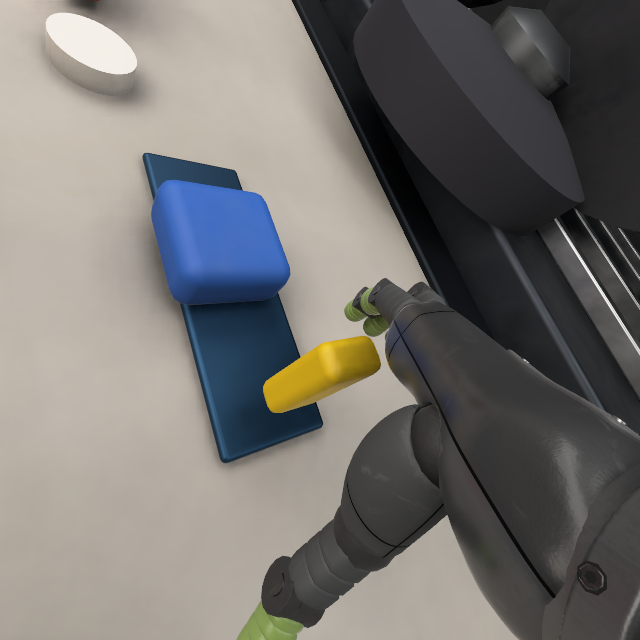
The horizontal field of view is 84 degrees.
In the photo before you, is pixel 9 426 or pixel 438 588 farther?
pixel 438 588

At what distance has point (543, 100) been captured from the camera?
425mm

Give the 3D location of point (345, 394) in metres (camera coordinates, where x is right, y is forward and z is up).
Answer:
(0.021, 0.291, -0.061)

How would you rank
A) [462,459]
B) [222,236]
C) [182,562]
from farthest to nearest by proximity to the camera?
[222,236] > [182,562] > [462,459]

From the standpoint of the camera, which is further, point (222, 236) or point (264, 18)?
point (264, 18)

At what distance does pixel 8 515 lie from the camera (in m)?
0.155

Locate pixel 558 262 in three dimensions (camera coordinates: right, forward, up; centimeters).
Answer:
(32.9, 48.7, 7.9)

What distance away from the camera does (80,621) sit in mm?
153

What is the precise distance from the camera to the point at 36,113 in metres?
0.244

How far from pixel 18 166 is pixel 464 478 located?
0.967 ft

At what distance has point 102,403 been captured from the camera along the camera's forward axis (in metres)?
0.192

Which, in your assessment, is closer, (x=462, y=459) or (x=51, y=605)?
(x=462, y=459)

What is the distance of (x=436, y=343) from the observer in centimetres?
10.8

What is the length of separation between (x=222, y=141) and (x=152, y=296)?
190mm

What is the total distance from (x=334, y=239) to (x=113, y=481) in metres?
0.283

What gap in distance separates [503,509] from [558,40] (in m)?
0.540

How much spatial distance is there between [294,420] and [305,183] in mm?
262

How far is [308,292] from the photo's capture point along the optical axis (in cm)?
31.8

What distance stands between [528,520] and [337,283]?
0.292 meters

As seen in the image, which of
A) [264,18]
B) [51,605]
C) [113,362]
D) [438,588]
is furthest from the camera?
[264,18]

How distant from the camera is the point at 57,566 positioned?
0.156m

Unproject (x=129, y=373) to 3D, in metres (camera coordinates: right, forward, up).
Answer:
(-0.111, 0.206, -0.031)

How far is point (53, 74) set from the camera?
0.872 ft
